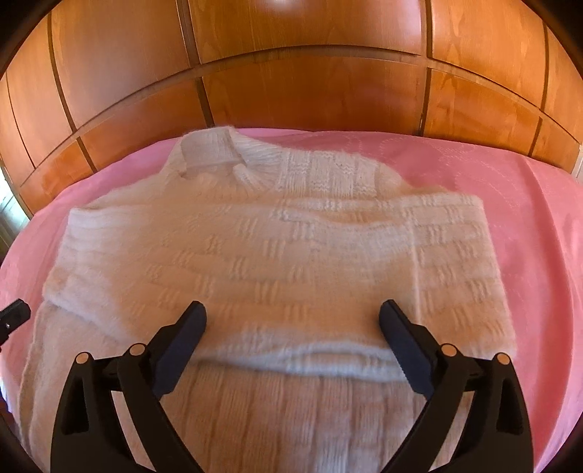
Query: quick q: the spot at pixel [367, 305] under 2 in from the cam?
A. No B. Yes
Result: A.
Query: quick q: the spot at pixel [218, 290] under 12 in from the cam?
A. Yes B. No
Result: A.
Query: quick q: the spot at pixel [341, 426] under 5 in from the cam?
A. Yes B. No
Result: A.
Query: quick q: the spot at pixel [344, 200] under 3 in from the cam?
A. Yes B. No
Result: B.
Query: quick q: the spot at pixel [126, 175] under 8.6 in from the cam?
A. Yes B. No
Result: B.
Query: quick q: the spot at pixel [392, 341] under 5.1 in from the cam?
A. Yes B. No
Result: A.
